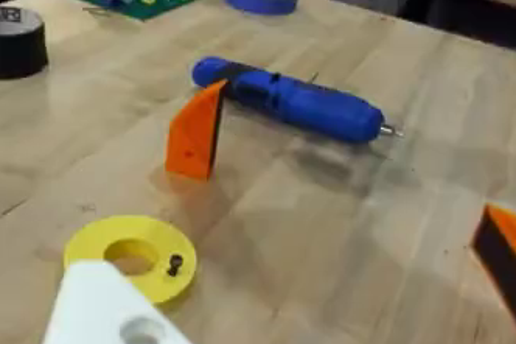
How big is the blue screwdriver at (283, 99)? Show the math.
True size ~ 22.9 cm
Edges: (193, 73), (401, 133)
Size in the image = sqrt((401 - 193)**2 + (133 - 73)**2) = 216 px
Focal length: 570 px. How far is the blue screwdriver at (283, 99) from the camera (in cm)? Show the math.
Depth = focal length * true size / size in the image = 570 * 22.9 / 216 = 60.4 cm
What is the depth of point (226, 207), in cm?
46.1
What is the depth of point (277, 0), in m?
0.846
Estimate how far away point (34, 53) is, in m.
0.597
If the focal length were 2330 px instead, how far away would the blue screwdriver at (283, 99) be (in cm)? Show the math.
Depth = focal length * true size / size in the image = 2330 * 22.9 / 216 = 247.0 cm
